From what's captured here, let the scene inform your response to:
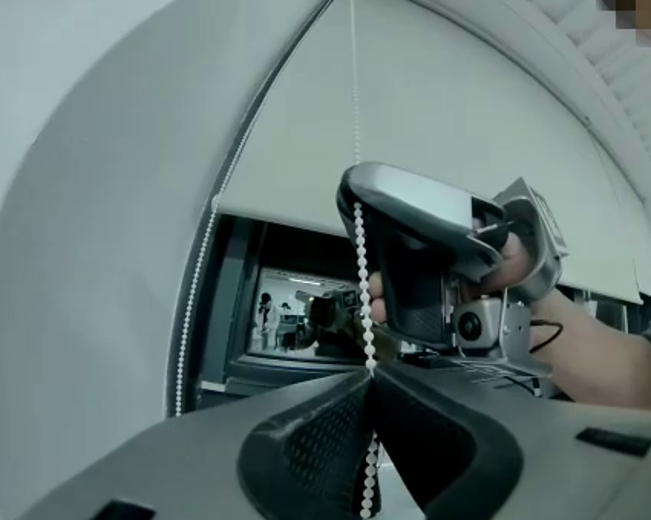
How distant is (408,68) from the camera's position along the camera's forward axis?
43.7 centimetres

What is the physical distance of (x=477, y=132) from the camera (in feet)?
1.370

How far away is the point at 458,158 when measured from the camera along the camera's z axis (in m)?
0.374

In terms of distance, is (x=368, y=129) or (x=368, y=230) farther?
(x=368, y=129)

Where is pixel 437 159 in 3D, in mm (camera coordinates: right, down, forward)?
(195, -183, 360)

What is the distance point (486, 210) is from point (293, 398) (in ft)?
0.530

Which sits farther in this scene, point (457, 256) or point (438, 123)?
point (438, 123)

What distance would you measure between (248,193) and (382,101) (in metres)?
0.308

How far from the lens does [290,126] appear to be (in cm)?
32.4

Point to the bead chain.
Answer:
(363, 283)

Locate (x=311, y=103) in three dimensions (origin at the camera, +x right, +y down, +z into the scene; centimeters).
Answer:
(-3.1, -26.1, 34.4)

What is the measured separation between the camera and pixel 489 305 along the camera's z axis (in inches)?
5.20

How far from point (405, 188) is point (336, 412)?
0.121 m

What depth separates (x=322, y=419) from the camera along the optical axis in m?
0.067

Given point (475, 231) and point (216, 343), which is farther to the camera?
point (216, 343)

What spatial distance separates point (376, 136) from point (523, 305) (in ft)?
1.077

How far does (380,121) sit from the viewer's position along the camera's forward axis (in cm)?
36.0

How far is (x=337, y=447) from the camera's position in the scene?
72mm
